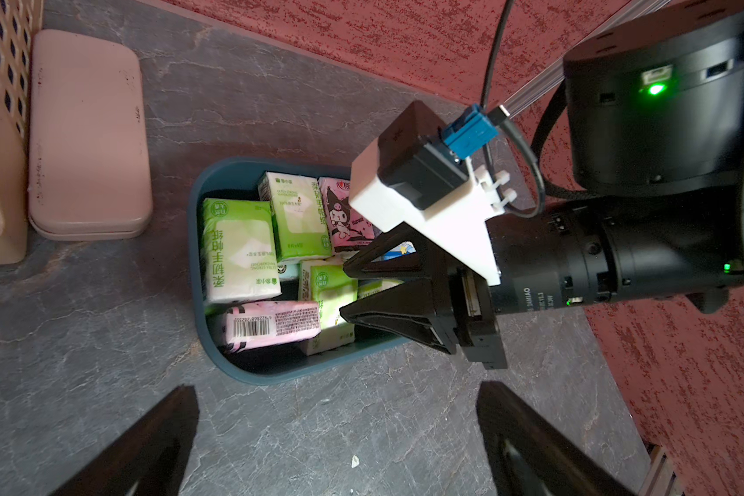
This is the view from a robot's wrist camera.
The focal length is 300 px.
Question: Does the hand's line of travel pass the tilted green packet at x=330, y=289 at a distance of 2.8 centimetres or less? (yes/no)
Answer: No

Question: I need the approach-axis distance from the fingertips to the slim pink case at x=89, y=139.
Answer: 16.4 centimetres

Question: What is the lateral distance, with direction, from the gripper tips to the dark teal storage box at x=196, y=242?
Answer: Left 9.6 centimetres

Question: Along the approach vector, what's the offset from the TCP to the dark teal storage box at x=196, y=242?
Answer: 11.3 centimetres

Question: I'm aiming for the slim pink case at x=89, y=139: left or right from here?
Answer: Left

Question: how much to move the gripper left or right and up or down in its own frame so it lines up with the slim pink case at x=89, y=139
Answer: Left 18.6 centimetres, up 4.6 centimetres

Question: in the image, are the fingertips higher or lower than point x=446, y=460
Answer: Higher

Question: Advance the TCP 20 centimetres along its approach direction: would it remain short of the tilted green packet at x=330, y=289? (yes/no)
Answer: No

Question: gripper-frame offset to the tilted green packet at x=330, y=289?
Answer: Left 0.6 centimetres, down 6.8 centimetres, forward 14.3 centimetres

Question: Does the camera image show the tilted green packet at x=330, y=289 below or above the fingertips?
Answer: Above

